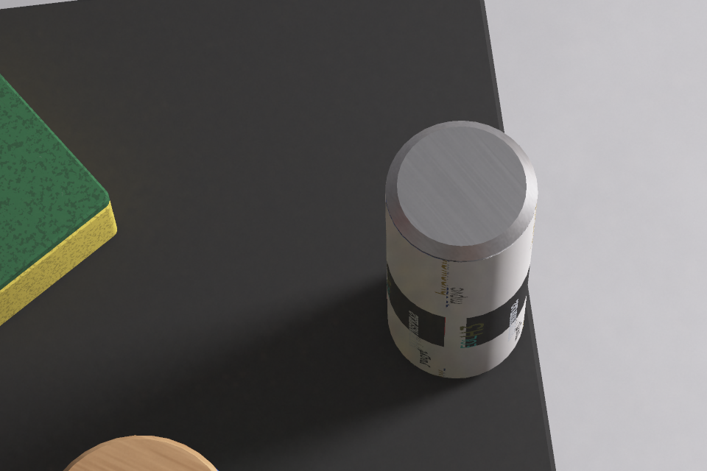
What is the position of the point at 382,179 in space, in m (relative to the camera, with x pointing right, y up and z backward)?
(0.012, 0.022, -1.125)

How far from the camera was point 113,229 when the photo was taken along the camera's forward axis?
1.110 metres

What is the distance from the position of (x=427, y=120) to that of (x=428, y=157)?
153mm

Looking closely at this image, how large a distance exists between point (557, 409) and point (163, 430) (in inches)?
33.04

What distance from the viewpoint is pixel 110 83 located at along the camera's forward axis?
1.143 meters

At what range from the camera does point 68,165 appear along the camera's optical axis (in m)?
1.089

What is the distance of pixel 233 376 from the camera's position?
1096 millimetres

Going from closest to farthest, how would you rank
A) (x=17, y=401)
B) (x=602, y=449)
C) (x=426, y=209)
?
(x=426, y=209), (x=17, y=401), (x=602, y=449)

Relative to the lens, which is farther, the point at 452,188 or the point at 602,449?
the point at 602,449

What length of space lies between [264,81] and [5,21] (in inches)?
4.31

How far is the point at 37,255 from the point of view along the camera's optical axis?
1.077 m

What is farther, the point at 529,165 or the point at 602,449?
the point at 602,449

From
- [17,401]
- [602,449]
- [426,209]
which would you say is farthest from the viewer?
[602,449]

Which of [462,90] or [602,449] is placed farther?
[602,449]

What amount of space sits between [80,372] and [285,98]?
5.51 inches

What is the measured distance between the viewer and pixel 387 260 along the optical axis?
1031 millimetres

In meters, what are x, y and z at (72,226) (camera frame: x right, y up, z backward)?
(-0.107, 0.004, -1.080)

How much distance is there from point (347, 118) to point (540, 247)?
32.28 inches

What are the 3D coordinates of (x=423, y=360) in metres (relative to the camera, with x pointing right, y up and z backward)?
(0.027, -0.048, -1.079)

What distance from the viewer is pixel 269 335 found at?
3.615ft

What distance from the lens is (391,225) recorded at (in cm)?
98.6

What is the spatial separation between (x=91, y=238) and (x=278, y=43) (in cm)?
11.6

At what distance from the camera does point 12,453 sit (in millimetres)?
1086
